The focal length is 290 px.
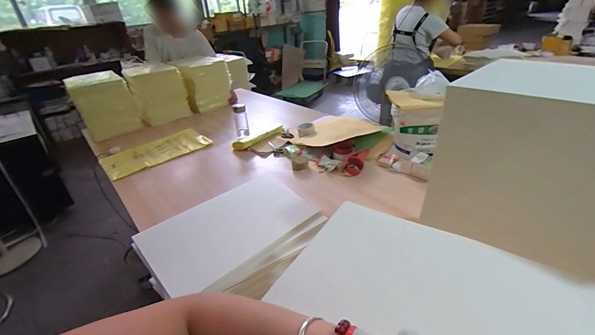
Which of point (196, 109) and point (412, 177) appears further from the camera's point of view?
point (196, 109)

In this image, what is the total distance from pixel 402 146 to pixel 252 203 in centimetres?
71.1

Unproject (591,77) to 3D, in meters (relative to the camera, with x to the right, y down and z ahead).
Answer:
(0.504, -0.154, 0.493)

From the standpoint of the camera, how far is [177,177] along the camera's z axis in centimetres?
138.9

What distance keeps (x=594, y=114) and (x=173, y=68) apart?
1942 mm

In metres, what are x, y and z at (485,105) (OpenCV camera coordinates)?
(0.315, -0.103, 0.482)

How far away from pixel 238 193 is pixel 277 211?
4.67 inches

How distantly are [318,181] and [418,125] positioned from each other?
44.7 centimetres

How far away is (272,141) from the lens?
1.512 meters

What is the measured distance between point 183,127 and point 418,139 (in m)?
1.407

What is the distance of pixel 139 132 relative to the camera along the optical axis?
1754mm

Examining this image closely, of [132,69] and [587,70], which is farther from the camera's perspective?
[132,69]

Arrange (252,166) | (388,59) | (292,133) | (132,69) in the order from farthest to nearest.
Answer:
(388,59) → (132,69) → (292,133) → (252,166)

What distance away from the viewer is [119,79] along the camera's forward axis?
169.9 centimetres

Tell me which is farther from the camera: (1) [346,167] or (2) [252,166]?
(2) [252,166]

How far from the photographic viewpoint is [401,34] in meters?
2.297

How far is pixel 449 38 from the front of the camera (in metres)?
2.216

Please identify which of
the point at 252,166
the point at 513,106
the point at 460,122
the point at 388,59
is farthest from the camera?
the point at 388,59

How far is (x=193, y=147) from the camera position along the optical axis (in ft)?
4.942

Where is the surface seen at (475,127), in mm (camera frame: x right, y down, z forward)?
(312, -71, 507)

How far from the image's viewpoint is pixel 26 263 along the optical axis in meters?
1.904

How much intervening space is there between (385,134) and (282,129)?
53.5cm

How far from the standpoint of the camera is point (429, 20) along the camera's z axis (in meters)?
2.085
